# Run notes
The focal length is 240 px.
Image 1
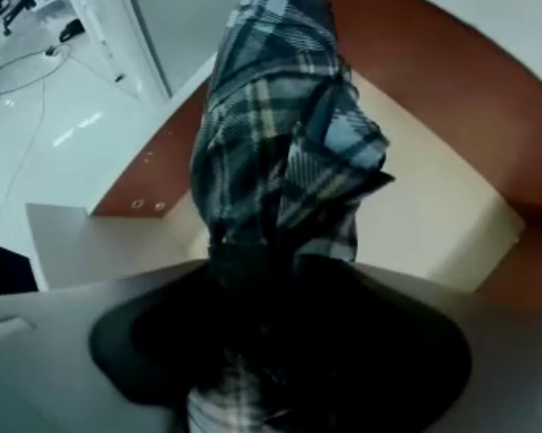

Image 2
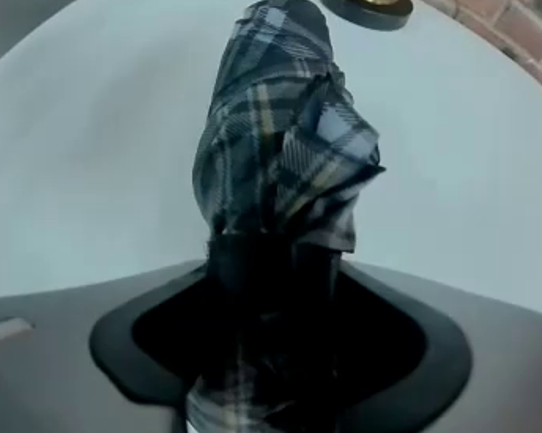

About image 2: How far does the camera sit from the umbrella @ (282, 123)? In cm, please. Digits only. 8.6
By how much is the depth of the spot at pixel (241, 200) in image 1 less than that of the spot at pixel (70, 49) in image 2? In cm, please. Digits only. 7.8
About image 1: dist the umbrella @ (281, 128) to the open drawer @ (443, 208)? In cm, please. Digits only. 19.2
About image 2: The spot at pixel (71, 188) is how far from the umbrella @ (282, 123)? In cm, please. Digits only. 18.3
